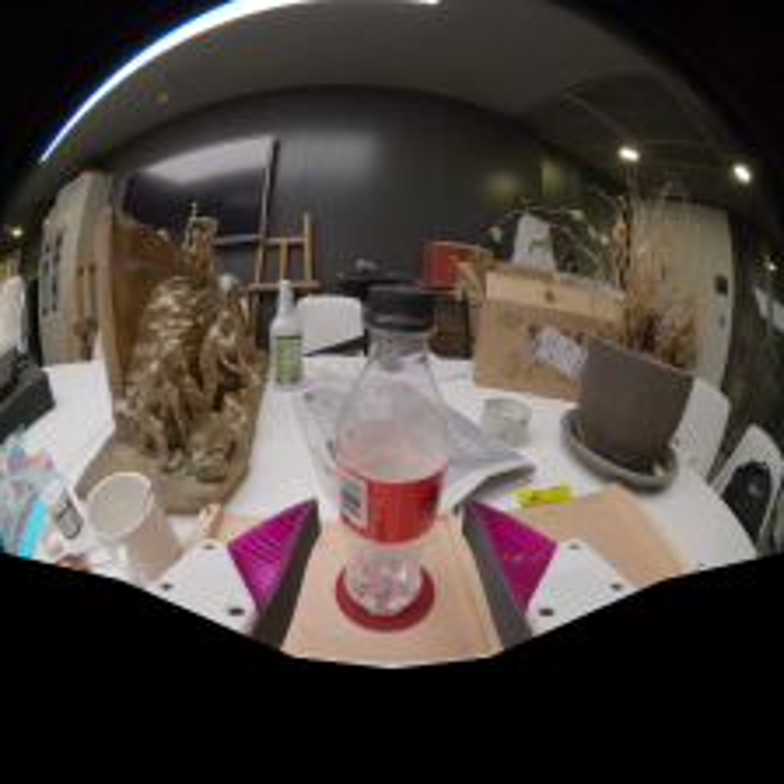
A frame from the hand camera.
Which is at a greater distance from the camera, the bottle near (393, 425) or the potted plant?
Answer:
the potted plant
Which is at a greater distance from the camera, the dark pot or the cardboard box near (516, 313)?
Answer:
the cardboard box
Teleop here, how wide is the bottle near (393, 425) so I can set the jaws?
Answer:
approx. 5.3cm
